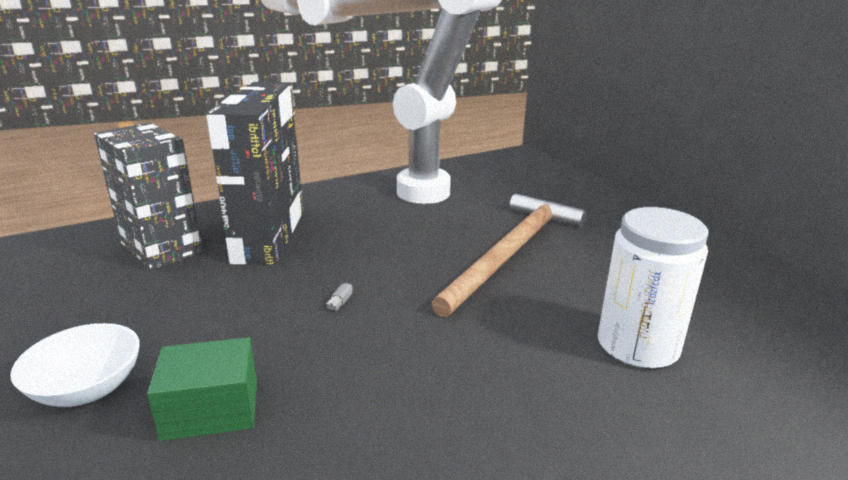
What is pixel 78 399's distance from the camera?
1.652 ft

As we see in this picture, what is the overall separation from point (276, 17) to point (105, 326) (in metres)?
3.312

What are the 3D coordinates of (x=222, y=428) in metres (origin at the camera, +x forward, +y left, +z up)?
(0.500, 0.170, -0.159)

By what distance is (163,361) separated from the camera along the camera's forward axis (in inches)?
19.85

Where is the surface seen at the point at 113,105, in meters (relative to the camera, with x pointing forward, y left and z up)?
(3.444, 1.801, 0.780)

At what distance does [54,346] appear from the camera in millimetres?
562

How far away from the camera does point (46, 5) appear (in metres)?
3.133

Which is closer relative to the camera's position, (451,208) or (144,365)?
(144,365)

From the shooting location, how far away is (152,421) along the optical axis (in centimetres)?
51.3

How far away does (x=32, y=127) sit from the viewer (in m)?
3.357

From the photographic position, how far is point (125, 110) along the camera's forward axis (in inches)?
136.84

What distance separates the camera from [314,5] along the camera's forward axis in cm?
94.6

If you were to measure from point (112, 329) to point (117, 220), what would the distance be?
24.7 cm

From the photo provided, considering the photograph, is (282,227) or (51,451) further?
(282,227)

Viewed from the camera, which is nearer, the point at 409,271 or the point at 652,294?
the point at 652,294

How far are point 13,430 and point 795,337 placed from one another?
2.486 feet

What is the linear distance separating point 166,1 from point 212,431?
341.4 centimetres
